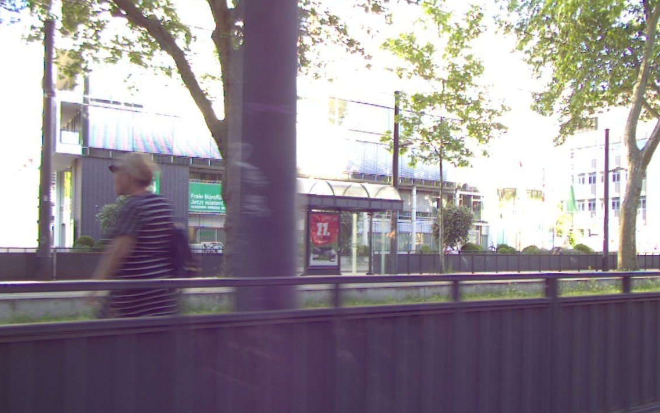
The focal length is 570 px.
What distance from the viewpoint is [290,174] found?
2.56 m

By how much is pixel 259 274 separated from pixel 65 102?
129 ft

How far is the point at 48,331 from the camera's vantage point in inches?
313

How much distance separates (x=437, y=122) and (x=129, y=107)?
80.5 feet

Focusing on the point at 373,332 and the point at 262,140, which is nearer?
the point at 262,140

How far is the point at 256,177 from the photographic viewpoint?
97.0 inches

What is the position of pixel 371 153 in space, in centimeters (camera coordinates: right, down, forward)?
(345, -431, 4904)

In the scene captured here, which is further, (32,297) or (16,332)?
(32,297)

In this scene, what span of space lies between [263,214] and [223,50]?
72cm

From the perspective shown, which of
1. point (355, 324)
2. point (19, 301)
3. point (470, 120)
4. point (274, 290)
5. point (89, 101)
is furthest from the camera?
point (89, 101)

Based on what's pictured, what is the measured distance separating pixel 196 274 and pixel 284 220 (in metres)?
0.53

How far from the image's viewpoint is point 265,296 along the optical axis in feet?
7.97

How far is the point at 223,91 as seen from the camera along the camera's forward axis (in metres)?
2.50

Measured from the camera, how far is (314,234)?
19615 mm

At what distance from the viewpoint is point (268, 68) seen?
97.7 inches

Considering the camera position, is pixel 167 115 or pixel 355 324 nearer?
pixel 355 324

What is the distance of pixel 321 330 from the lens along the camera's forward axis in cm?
847

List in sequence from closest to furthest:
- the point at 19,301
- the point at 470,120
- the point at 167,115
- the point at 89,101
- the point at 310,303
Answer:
the point at 19,301
the point at 310,303
the point at 470,120
the point at 89,101
the point at 167,115

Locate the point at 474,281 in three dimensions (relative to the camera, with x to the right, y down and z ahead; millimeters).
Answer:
(4184, 2100, 16796)

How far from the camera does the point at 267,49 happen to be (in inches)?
98.5

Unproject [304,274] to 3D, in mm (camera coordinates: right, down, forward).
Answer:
(-106, 266, 2299)

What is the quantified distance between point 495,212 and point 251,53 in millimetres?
61041

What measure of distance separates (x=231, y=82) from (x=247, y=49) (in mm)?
153
